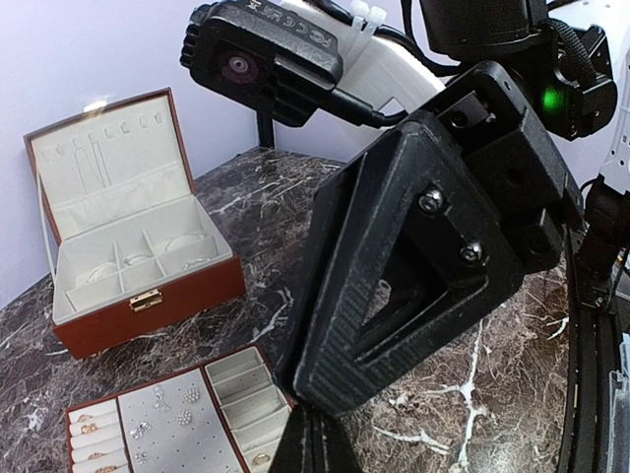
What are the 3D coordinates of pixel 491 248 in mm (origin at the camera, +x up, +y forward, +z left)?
(-4, 95, -58)

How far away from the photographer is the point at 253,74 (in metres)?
0.104

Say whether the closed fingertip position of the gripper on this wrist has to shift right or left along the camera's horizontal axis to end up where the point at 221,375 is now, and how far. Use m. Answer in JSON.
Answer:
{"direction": "left", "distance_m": 0.080}

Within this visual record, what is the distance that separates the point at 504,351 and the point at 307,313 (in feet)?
1.039

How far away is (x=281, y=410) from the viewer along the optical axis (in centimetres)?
25.7

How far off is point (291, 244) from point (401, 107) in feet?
1.220

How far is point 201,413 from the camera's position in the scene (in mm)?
252

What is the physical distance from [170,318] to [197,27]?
1.101ft

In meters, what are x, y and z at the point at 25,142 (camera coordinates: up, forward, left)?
(0.133, 0.345, 0.395)

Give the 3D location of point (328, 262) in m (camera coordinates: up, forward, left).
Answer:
(-0.007, 0.101, -0.006)

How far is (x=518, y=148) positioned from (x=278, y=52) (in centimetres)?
7.8

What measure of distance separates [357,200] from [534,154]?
0.055 m

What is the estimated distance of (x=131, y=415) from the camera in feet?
0.801

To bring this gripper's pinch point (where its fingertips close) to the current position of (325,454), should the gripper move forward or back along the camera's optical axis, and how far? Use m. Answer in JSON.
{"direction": "back", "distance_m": 0.028}

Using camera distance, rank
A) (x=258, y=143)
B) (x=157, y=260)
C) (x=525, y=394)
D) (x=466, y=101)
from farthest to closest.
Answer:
(x=258, y=143), (x=157, y=260), (x=525, y=394), (x=466, y=101)

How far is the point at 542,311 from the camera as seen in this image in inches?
13.45

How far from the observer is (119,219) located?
1.484 ft

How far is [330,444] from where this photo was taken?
0.067 metres

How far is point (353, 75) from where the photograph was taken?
114 mm

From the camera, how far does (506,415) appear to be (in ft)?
0.811

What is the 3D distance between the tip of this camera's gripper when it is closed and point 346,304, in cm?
3.9

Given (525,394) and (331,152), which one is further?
(331,152)

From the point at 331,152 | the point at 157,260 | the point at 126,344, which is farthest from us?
the point at 331,152

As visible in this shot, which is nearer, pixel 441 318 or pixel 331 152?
pixel 441 318

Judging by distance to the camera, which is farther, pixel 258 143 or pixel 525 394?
pixel 258 143

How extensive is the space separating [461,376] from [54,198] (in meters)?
0.564

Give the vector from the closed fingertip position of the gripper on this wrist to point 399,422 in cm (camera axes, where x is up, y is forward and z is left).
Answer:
(-10.9, 16.8, -7.9)
